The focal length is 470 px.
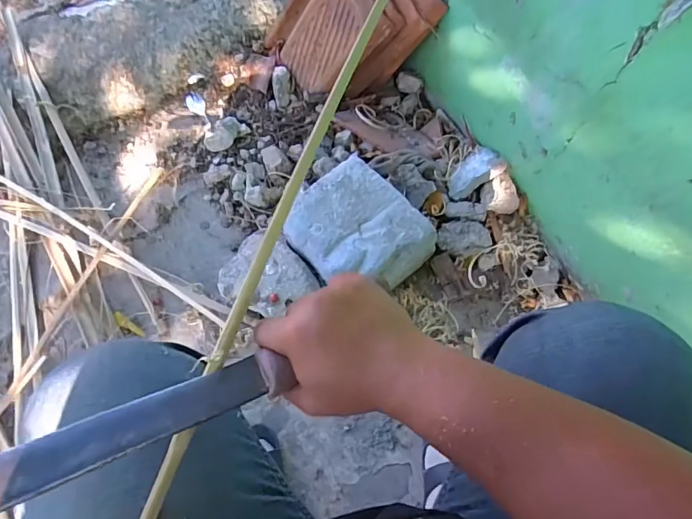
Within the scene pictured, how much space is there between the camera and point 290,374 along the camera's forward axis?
327 mm

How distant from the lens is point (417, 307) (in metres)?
0.802

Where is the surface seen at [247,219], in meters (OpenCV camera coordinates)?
(-0.188, -0.077, 0.888)

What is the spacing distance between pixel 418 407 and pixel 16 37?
1091 millimetres

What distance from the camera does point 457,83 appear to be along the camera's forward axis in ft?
2.868

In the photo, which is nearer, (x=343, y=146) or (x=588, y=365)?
(x=588, y=365)

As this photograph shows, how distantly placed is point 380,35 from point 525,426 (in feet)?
2.505

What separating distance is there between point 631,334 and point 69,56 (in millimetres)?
1083

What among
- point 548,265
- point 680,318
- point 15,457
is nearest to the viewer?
point 15,457

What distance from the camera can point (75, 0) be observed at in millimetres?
1673

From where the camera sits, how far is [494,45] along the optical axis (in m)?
0.751

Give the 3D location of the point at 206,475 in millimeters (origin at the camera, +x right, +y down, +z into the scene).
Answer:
(-103, 159, 342)

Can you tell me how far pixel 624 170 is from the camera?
2.066ft

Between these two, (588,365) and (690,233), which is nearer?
(588,365)

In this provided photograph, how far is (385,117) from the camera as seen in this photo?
96.0cm

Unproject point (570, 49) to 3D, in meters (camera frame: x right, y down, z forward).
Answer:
(0.303, -0.283, 0.629)

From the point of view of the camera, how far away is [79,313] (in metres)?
0.773

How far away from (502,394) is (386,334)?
0.268 feet

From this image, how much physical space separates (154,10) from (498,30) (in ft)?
2.409

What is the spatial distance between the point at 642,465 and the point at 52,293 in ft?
2.899

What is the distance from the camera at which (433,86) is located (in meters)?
0.942

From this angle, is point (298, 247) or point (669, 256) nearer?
point (669, 256)

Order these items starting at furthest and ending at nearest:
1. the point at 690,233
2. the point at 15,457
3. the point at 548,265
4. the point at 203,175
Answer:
1. the point at 203,175
2. the point at 548,265
3. the point at 690,233
4. the point at 15,457
